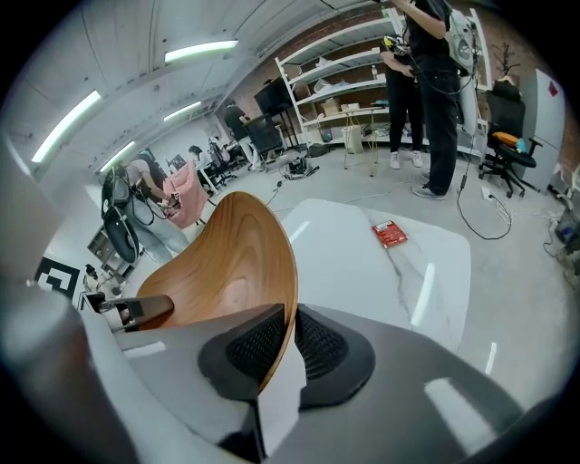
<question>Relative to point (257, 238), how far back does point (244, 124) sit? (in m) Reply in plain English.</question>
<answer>Compared with point (257, 238), point (244, 124) is farther from the lens by 1.576 m.</answer>
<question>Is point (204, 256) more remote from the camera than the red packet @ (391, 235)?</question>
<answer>No.</answer>
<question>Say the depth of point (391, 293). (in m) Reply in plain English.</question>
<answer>Measured from the camera, point (391, 293) is 0.196 m away.</answer>
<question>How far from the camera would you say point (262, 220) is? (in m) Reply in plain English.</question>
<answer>The distance from the camera to point (262, 220) is 0.177 m.</answer>
